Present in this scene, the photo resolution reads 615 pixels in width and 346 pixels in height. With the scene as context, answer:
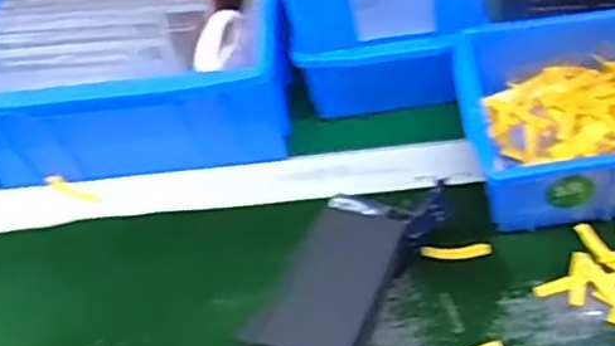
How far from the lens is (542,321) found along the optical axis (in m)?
0.383

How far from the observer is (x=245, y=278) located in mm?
451

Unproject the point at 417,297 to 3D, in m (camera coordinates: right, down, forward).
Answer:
(0.063, 0.072, 0.414)

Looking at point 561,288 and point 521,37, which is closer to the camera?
point 561,288

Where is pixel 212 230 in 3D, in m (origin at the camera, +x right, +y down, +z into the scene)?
(-0.057, 0.037, 0.484)

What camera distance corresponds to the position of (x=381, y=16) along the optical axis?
18.32 inches

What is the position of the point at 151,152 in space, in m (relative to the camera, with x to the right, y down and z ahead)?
(-0.098, -0.012, 0.513)

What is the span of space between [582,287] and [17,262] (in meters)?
0.345

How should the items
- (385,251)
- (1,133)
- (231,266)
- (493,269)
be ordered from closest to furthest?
(385,251) → (493,269) → (231,266) → (1,133)

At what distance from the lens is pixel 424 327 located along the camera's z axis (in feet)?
1.308

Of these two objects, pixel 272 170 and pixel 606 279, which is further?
pixel 272 170

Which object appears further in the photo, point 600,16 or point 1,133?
point 1,133

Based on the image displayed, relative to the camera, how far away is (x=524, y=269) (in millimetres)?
411

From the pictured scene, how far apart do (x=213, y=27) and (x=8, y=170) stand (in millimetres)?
163

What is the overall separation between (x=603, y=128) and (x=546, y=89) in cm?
5.2

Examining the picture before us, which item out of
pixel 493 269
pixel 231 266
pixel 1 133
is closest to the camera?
pixel 493 269

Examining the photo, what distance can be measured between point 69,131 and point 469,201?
0.257m

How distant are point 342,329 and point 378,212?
69 millimetres

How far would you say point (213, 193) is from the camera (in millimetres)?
503

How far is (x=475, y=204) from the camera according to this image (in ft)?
1.442

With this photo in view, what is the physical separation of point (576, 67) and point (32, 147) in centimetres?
35.8

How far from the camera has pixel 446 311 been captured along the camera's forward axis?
0.402 meters

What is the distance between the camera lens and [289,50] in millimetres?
495
